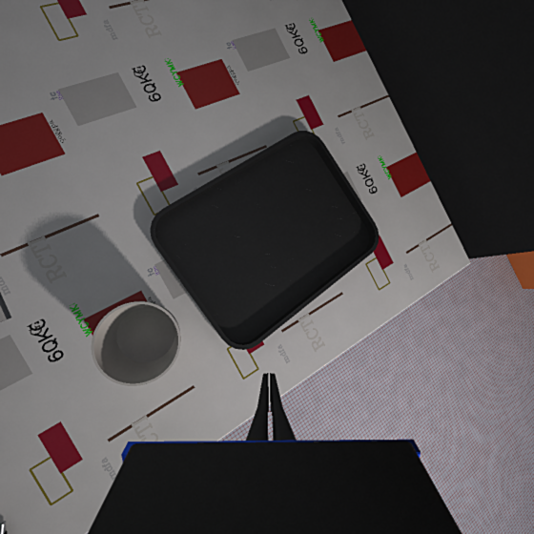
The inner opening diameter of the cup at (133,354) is 7.2 centimeters.
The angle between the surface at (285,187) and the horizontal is 0 deg.
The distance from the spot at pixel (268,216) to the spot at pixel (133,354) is 22.7 centimeters.
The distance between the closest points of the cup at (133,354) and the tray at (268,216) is 2.8 centimeters.
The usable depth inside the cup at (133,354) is 6.0 centimeters.
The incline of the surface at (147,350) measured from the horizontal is 0 deg.
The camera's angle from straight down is 16 deg.
